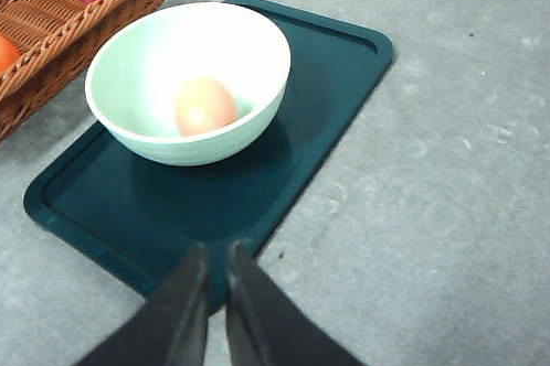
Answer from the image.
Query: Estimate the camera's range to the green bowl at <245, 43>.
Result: approx. 35.7 centimeters
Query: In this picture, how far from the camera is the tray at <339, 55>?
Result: approx. 39.2 centimeters
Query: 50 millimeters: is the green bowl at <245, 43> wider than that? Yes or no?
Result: yes
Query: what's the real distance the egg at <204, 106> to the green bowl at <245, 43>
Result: approx. 5.9 centimeters
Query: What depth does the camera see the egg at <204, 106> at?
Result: approx. 33.5 centimeters
